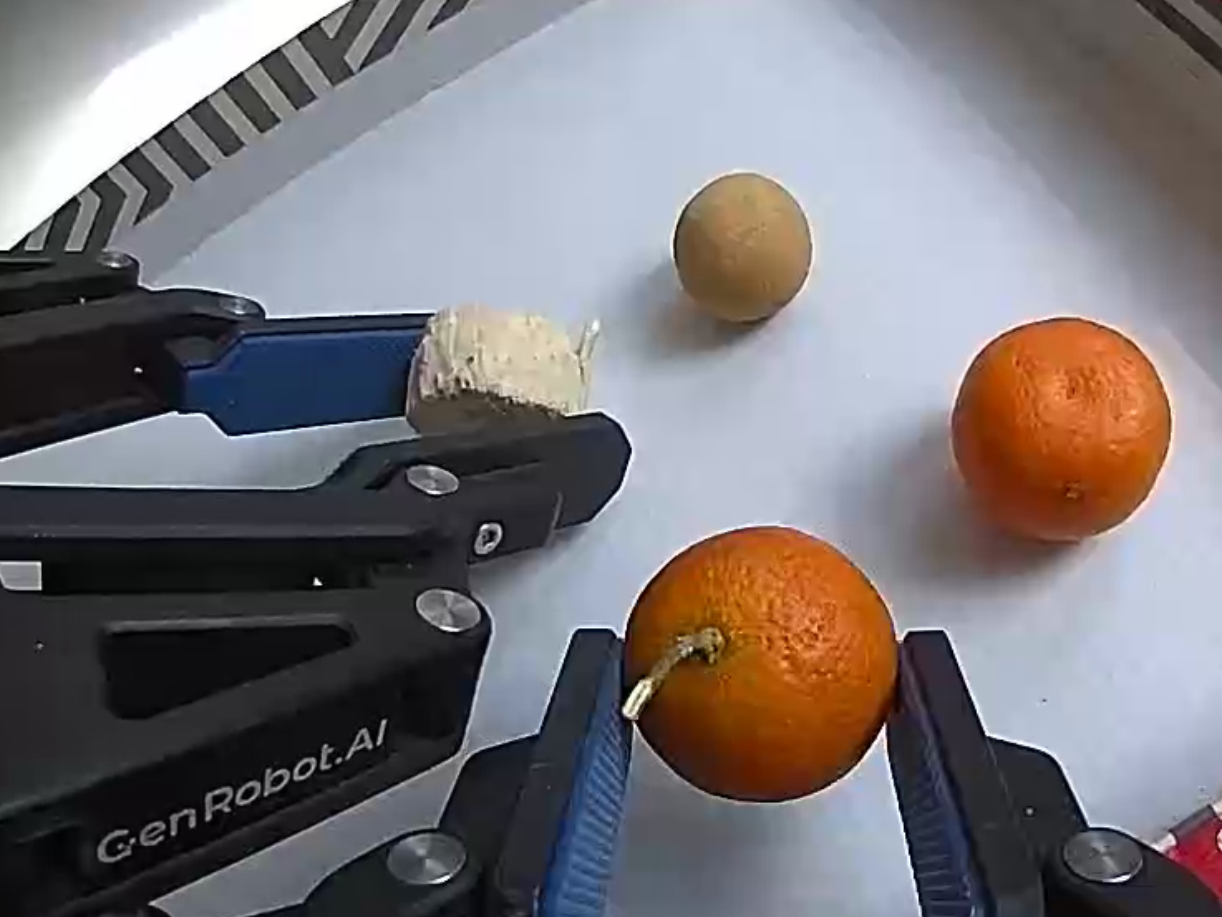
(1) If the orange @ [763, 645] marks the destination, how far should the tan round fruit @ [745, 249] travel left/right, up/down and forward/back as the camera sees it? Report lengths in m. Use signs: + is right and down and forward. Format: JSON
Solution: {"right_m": 0.002, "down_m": 0.052, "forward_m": -0.063}
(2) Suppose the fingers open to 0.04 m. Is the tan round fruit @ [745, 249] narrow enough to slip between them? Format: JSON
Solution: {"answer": true}
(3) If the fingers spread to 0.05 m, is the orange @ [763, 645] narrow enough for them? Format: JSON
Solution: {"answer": true}
